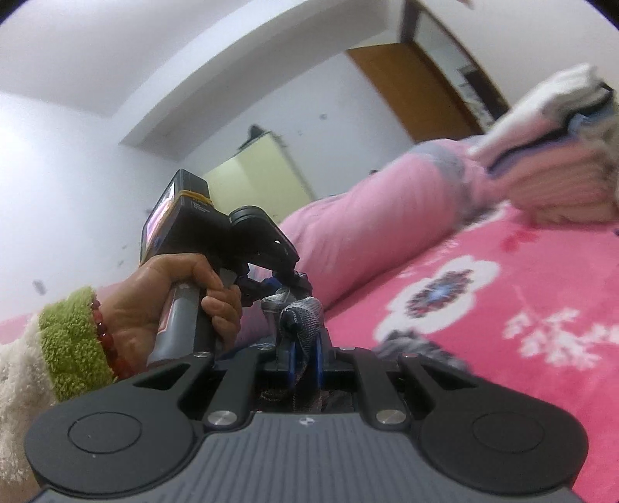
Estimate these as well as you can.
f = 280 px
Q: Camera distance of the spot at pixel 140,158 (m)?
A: 2.20 m
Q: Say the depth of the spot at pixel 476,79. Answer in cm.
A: 209 cm
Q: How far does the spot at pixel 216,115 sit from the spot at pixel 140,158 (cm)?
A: 89 cm
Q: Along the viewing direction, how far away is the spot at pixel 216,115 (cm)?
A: 256 cm
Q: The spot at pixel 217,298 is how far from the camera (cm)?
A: 19 cm
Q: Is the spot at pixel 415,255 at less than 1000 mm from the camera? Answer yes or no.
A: Yes
